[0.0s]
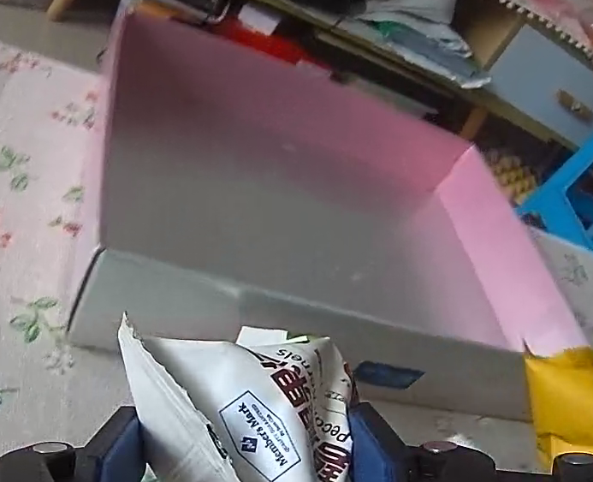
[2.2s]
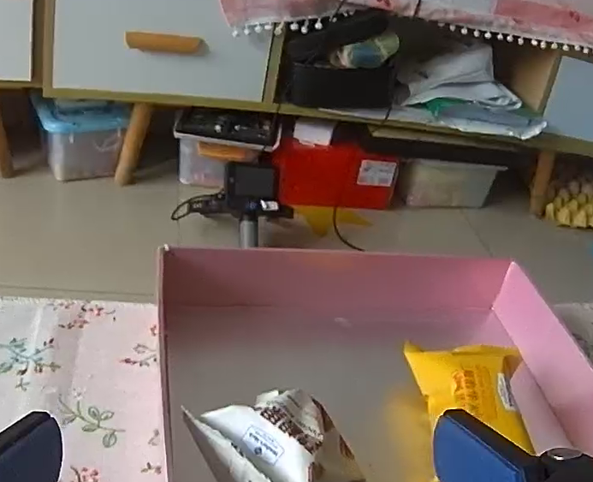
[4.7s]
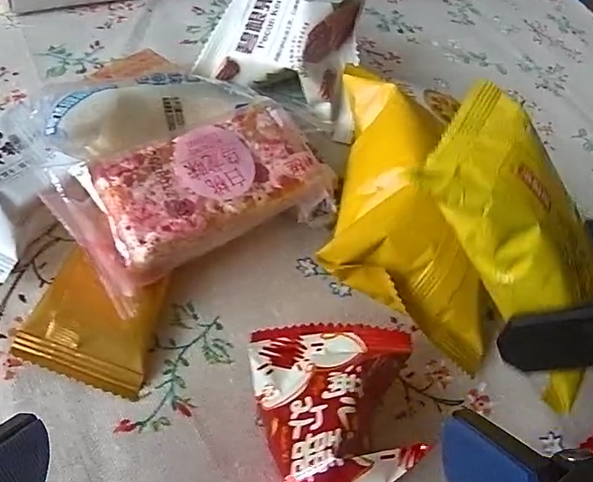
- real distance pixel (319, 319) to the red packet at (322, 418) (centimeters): 6.3
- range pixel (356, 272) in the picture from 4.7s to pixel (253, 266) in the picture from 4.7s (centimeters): 4.5
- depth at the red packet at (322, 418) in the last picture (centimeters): 16.4
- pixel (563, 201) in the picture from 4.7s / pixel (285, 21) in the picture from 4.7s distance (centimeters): 14.4
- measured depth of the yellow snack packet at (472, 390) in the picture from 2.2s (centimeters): 32.2
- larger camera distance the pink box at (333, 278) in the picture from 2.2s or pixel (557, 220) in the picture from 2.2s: pixel (557, 220) in the picture from 2.2s
